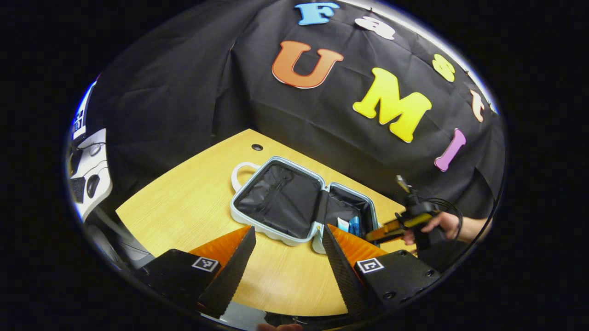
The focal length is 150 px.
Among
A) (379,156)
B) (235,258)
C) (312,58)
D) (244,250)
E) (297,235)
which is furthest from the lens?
(379,156)

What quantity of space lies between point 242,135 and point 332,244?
0.68 metres

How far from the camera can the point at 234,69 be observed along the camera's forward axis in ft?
1.82

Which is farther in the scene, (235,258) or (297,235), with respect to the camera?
(297,235)

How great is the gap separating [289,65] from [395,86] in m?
0.50

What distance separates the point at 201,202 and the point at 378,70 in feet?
2.79

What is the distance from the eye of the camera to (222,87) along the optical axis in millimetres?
615

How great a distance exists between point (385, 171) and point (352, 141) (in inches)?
10.70

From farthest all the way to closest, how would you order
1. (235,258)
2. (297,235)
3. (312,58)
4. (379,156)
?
(379,156)
(312,58)
(297,235)
(235,258)

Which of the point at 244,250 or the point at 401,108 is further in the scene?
the point at 401,108

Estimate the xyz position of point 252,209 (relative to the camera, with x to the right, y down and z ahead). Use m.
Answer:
(-0.097, 0.113, 0.321)

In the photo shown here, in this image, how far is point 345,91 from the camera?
0.53 meters

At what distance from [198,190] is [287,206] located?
0.25m

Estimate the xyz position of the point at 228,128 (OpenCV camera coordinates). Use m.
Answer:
(-0.380, -0.254, 0.757)

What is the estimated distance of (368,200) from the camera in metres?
0.51

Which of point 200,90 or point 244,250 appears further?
point 200,90

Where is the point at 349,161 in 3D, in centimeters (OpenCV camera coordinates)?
(28.2, -3.1, 69.8)

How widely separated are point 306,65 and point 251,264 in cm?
81.4

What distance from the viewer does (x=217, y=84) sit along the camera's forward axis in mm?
595

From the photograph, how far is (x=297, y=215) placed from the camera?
0.35 m

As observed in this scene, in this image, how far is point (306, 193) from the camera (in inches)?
17.21

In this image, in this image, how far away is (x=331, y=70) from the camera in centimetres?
48.9

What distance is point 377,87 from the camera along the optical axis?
465mm
